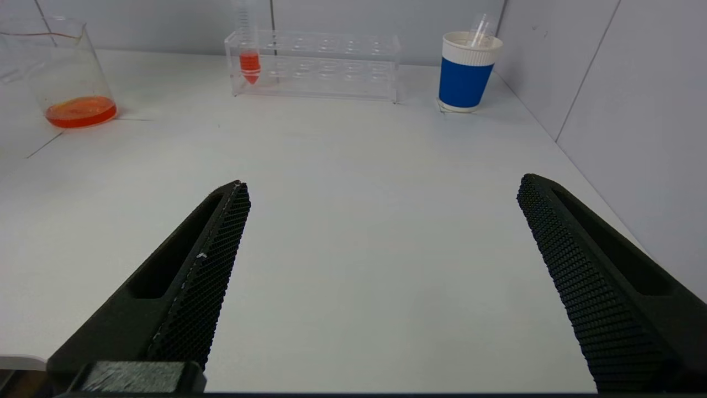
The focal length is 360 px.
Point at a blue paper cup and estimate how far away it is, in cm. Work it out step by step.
Position in the image: (467, 62)
Edges: (467, 112), (472, 48)
Span in pixels = sqrt((472 - 467)^2 + (112 - 48)^2) = 64 px
Physical span: about 8.6 cm
Depth = focal length * physical span / span in pixels = 360 * 8.6 / 64 = 48.4 cm
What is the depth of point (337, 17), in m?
0.62
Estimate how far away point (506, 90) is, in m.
0.58
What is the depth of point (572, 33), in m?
0.42
